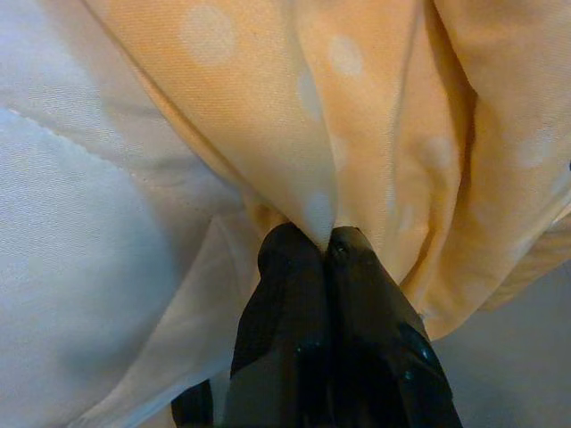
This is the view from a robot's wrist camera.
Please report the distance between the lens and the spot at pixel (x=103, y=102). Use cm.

7.5 cm from the camera.

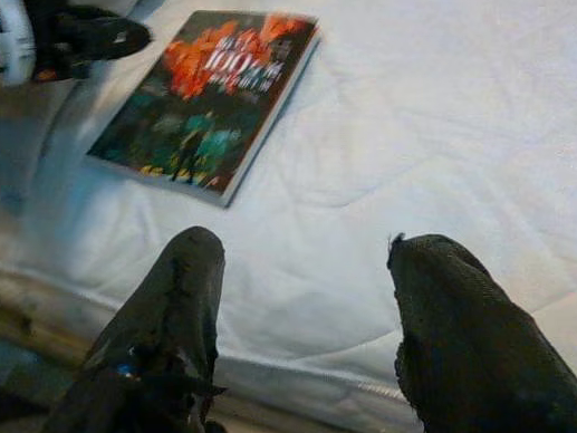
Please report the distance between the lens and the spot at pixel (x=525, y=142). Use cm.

32.1 cm from the camera.

